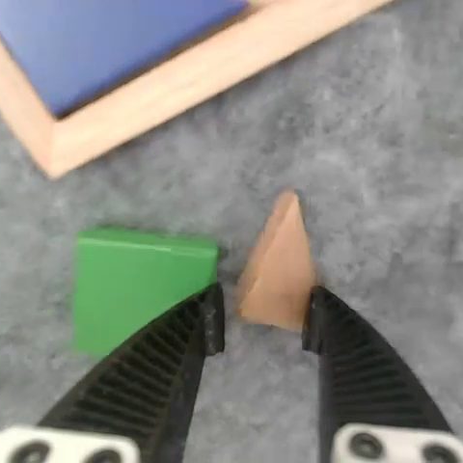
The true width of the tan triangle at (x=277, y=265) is 2.0cm.
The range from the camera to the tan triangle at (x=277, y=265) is 12.1cm.
